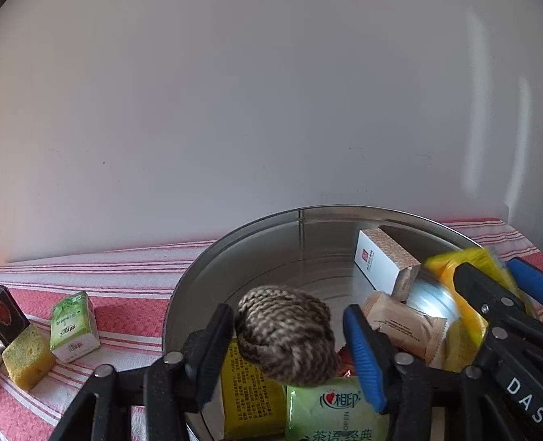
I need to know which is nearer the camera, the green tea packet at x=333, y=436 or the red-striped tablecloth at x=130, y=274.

Closer: the green tea packet

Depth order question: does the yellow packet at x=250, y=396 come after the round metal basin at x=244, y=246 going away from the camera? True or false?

false

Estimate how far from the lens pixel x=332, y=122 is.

Looks like 288 mm.

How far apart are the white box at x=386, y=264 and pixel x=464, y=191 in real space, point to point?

Roughly 277 mm in a straight line.

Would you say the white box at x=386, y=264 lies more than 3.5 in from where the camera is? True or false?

true

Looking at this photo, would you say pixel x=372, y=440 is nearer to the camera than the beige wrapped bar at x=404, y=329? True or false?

true

